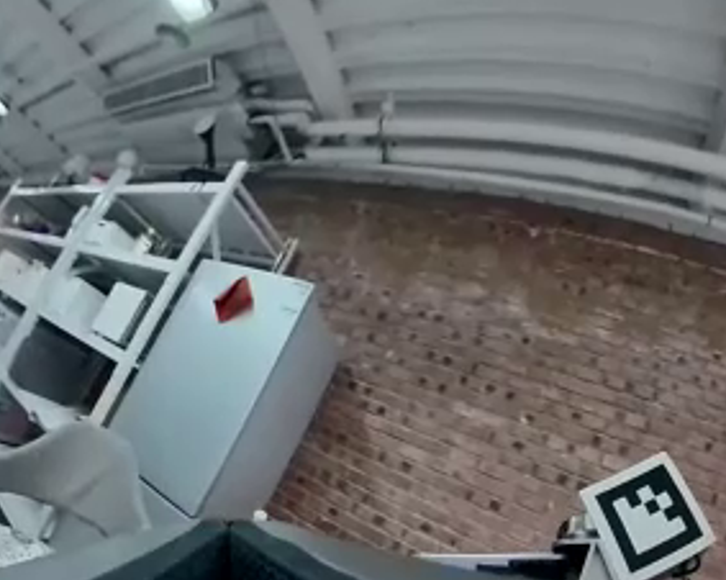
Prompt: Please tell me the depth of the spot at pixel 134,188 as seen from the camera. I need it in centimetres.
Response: Roughly 187.3 centimetres.

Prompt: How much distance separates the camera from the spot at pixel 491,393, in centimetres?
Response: Roughly 161.7 centimetres.

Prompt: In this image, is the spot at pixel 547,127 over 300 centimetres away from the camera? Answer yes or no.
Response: No.

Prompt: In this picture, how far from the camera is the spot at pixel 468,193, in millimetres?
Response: Roughly 2180 millimetres.

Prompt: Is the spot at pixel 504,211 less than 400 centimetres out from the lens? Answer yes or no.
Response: Yes.

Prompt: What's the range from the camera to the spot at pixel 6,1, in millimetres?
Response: Roughly 1720 millimetres.

